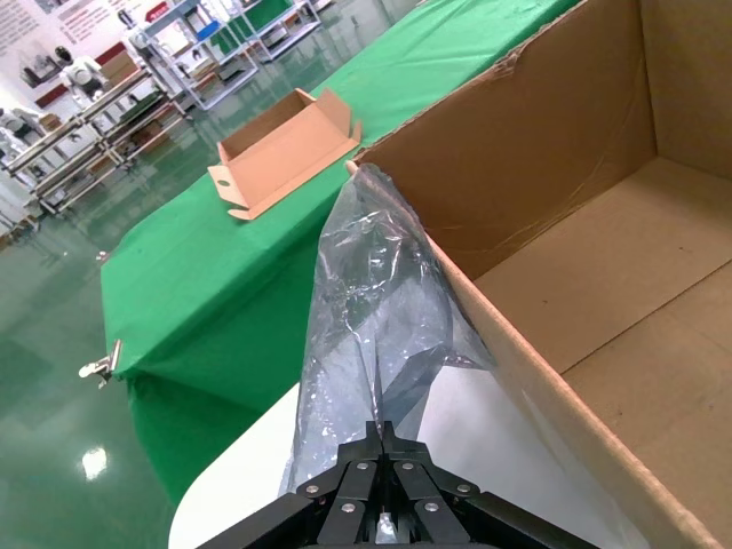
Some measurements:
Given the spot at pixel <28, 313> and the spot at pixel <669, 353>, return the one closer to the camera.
spot at pixel <669, 353>
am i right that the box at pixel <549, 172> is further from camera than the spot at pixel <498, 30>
nope
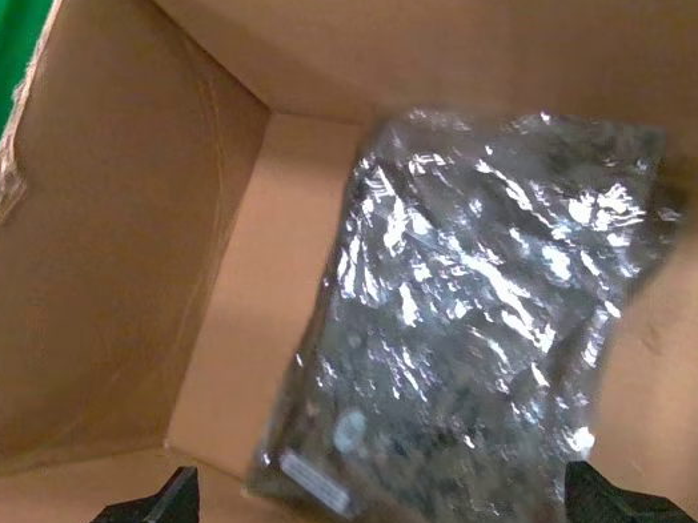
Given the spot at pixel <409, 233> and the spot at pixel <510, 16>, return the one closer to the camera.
spot at pixel <510, 16>
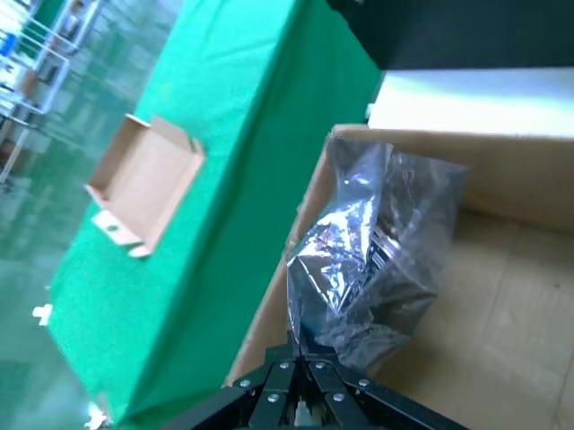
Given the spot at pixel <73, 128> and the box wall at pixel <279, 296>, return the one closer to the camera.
box wall at pixel <279, 296>
